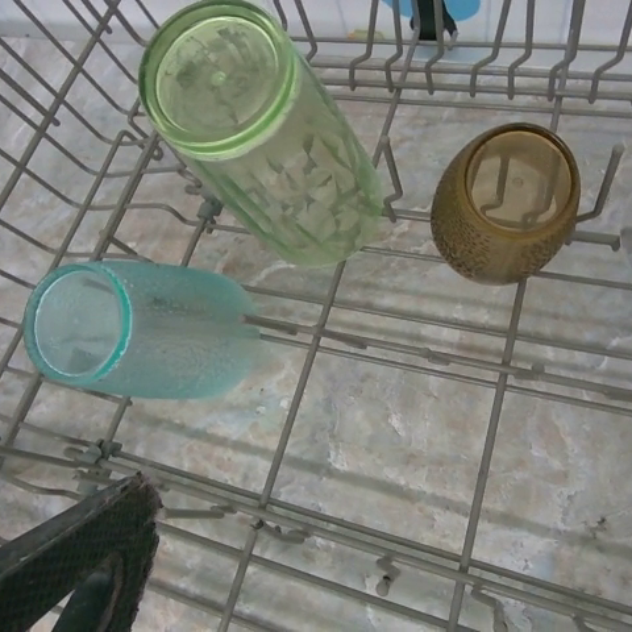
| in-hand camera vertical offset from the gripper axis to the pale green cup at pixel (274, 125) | 5.3 centimeters up |
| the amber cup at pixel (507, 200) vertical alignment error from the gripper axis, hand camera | 2.3 centimeters up |
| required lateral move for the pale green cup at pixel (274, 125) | left |
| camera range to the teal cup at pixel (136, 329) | 22.1 centimeters |
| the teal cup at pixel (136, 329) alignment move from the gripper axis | 11.3 centimeters left / 2.9 centimeters down |
